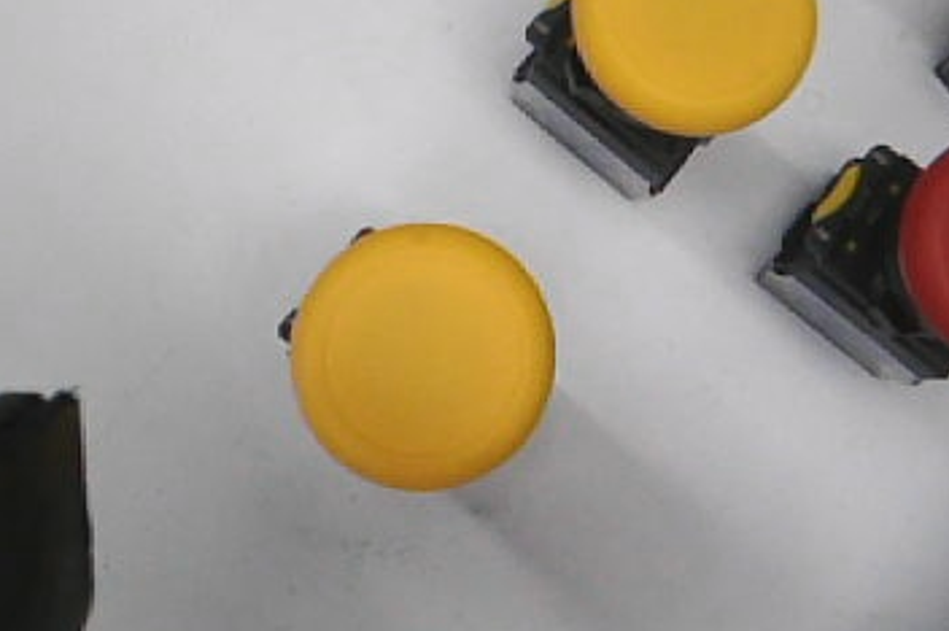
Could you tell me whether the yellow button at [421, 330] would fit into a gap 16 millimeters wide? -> No
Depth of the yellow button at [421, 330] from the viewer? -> 18.9 centimeters
